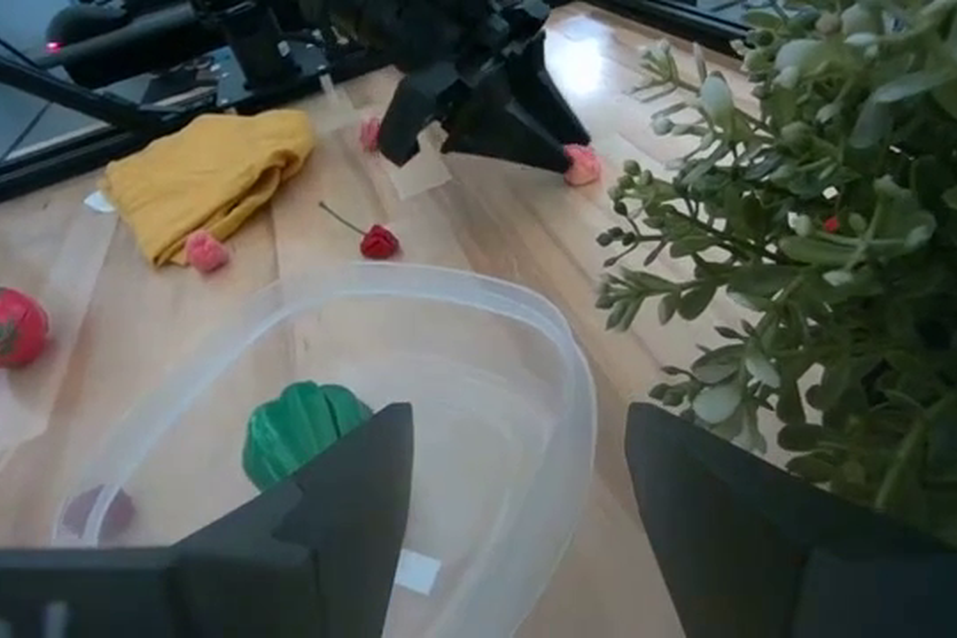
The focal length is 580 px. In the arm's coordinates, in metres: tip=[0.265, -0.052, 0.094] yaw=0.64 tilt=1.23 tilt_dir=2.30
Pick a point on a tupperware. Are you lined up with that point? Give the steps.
Tupperware: at (514, 355)
Going straight down, the gripper lands: below the picture
Error right in the picture ≈ -0.019 m
Error up in the picture ≈ 0.129 m
Picture right, in the arm's axes = (cos(yaw), sin(yaw)) = (cos(0.64), sin(0.64)) = (0.802, 0.597)
Picture up, in the arm's axes = (-sin(yaw), cos(yaw)) = (-0.597, 0.802)
Move = error right · picture right + error up · picture up = -0.019 · (0.802, 0.597) + 0.129 · (-0.597, 0.802) = (-0.092, 0.092) m
Goal = tip + move = (0.265, -0.052) + (-0.092, 0.092) = (0.173, 0.040) m
Distance to move = √((-0.092)² + 0.092²) = 0.130 m
Lined up (within 0.02 m)? 0.130 ≥ 0.02, so no
